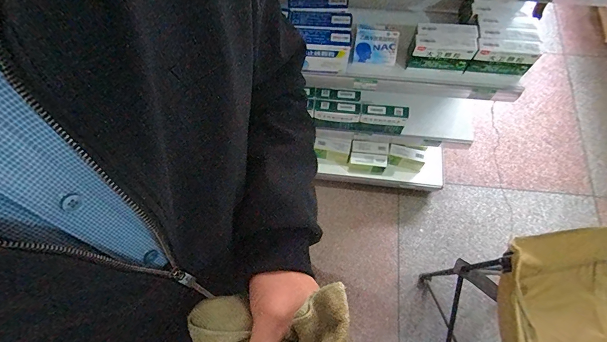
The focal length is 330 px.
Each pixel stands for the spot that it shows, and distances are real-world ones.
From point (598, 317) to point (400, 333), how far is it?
0.576 meters

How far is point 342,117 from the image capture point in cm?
104.0

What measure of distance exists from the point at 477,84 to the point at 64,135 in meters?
0.915

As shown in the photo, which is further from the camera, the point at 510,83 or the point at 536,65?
the point at 536,65

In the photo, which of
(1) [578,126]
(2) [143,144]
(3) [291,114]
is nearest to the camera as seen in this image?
(2) [143,144]

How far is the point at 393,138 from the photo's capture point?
44.43 inches

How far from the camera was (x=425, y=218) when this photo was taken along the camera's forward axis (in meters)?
1.367

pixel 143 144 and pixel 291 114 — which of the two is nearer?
pixel 143 144

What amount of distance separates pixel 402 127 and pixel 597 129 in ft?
3.723

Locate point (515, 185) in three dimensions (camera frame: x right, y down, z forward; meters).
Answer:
(0.900, 0.064, 1.433)

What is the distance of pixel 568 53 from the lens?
1640 mm

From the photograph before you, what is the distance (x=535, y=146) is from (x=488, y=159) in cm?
23.8

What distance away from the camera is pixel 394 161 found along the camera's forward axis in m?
1.326

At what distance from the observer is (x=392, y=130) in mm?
1067

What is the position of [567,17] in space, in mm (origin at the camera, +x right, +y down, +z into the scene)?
(1262, -734, 1654)

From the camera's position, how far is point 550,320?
38.17 inches

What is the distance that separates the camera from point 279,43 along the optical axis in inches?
12.52

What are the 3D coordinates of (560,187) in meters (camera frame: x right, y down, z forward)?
(1.081, 0.072, 1.427)

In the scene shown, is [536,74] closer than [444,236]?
No

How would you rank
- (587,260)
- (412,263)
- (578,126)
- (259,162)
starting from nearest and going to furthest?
(259,162) → (587,260) → (412,263) → (578,126)

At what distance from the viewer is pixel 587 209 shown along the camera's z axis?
54.67 inches

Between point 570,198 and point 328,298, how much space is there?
62.80 inches

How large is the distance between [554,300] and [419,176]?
57.5 cm
